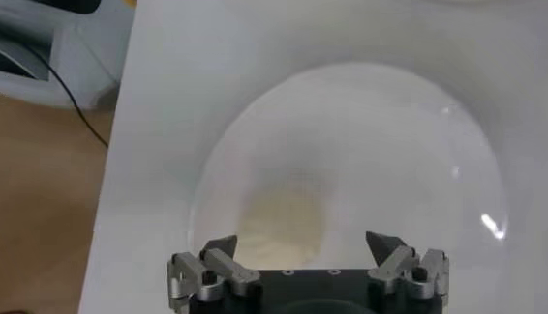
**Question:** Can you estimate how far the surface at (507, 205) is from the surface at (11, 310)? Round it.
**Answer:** 1.30 metres.

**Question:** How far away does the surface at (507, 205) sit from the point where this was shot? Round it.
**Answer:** 0.34 metres.

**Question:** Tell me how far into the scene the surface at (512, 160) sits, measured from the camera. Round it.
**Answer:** 0.34 metres.

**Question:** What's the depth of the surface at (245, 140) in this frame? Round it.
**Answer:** 0.29 metres.

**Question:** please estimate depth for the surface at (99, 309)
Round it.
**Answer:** 0.29 metres.

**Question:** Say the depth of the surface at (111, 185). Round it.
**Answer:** 0.29 metres.

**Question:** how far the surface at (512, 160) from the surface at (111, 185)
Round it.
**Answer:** 0.41 metres.

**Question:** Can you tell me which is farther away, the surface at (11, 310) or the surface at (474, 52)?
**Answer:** The surface at (11, 310).

